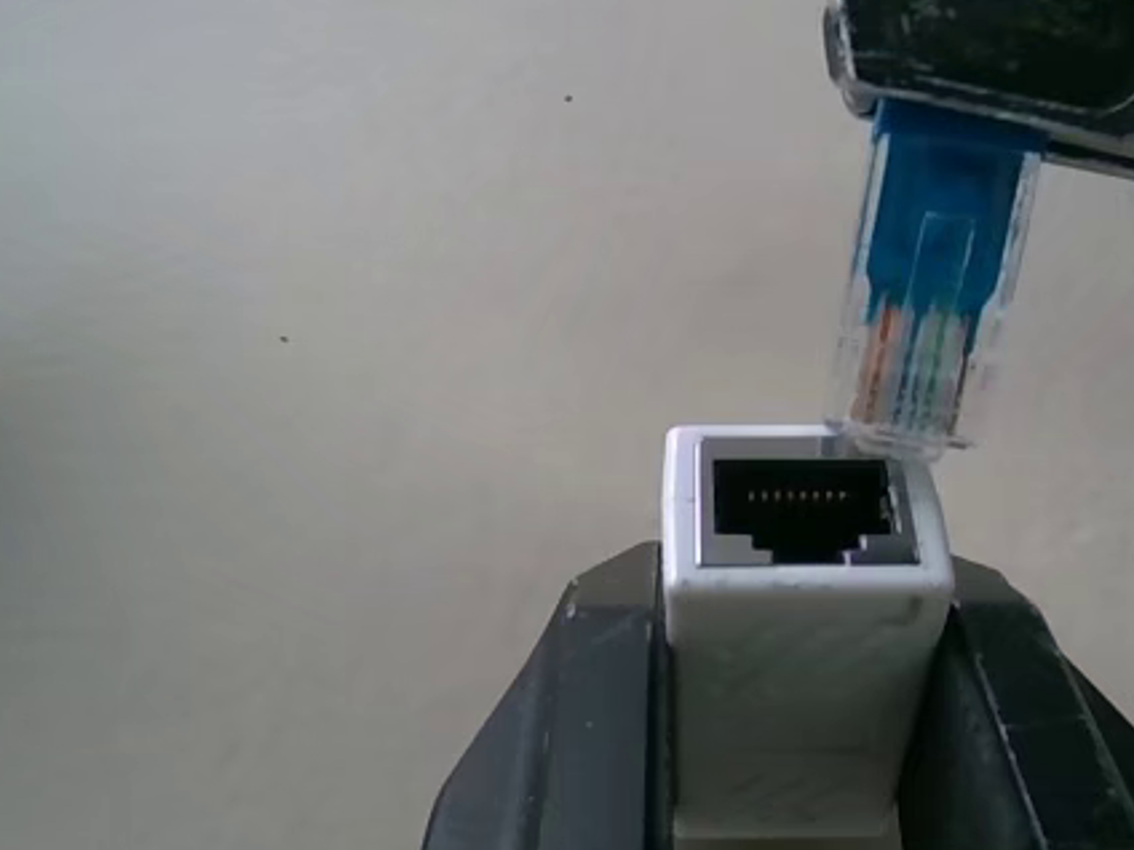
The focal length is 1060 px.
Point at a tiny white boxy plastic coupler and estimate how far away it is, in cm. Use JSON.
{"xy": [801, 626], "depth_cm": 7.6}
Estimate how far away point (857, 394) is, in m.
0.08
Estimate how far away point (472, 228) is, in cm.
15.1
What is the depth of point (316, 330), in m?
0.14
